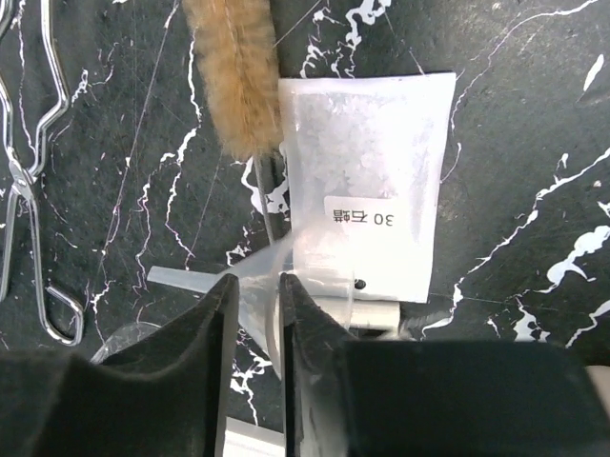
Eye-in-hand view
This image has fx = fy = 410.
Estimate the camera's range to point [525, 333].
183 mm
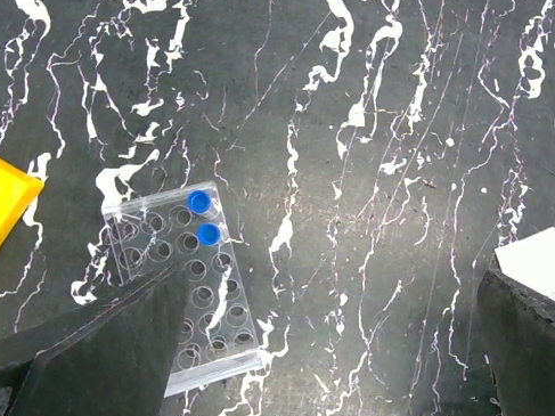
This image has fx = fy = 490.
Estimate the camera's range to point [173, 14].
378 mm
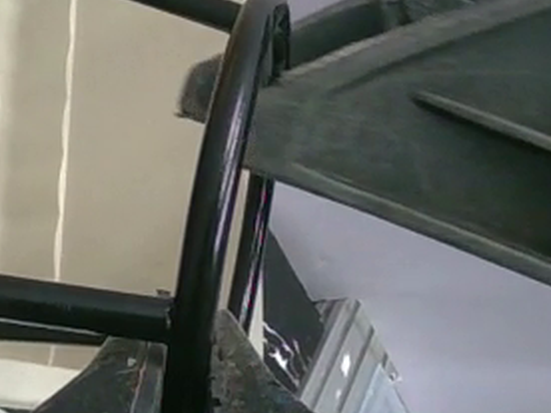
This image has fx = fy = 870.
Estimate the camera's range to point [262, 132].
157 mm
